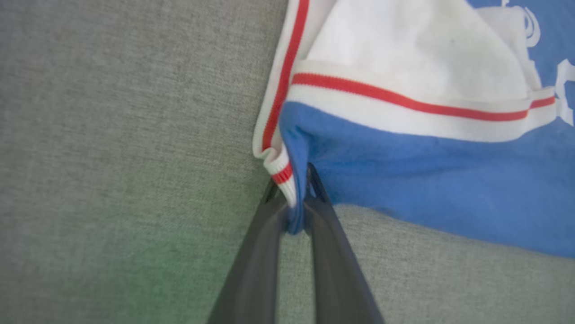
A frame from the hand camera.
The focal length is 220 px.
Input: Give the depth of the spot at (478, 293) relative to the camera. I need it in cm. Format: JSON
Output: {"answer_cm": 12.3}
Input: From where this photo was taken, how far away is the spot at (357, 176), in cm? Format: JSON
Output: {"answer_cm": 10.0}
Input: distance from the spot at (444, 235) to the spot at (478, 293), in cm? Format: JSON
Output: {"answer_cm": 4.9}
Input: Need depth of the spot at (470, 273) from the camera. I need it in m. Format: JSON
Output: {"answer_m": 0.121}
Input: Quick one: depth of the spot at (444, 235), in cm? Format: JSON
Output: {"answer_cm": 11.6}
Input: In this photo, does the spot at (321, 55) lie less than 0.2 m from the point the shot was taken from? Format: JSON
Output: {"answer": true}
